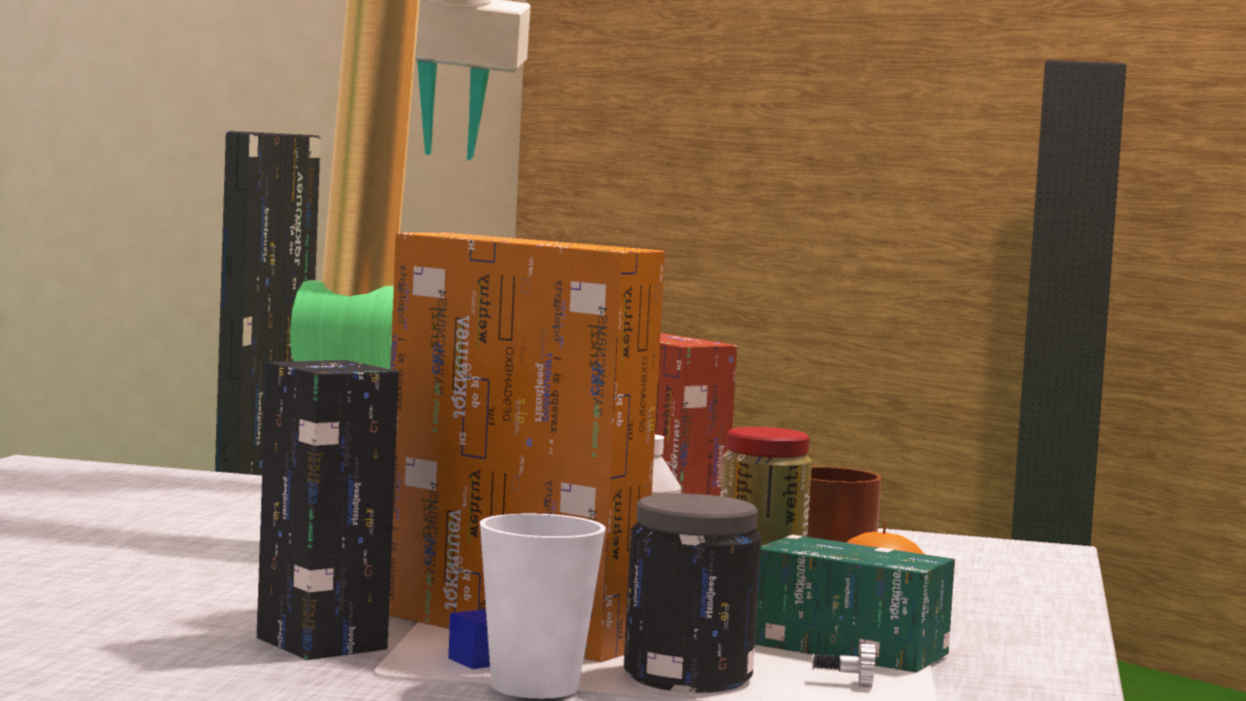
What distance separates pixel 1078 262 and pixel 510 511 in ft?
8.602

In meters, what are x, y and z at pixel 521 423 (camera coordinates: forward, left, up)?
(1.454, 0.073, -0.052)

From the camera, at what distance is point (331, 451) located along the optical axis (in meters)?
1.394

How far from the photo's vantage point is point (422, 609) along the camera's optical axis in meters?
1.514

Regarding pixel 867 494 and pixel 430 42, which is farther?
pixel 430 42

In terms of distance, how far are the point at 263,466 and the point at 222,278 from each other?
6.178ft

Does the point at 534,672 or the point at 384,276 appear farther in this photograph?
the point at 384,276

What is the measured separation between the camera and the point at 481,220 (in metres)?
5.528

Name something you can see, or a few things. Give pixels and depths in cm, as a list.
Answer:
- bolt [851, 664]: 139.4 cm

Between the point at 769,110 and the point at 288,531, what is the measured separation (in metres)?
3.626

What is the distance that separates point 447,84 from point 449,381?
3991 mm

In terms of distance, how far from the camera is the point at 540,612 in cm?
131.4

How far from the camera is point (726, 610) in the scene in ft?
4.440

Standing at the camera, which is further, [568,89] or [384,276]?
[568,89]

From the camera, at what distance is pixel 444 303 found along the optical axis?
1.487m

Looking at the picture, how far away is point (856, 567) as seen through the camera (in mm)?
1459

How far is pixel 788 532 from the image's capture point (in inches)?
61.22

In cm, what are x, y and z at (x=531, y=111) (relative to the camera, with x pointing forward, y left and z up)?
(555.1, 24.8, 65.1)
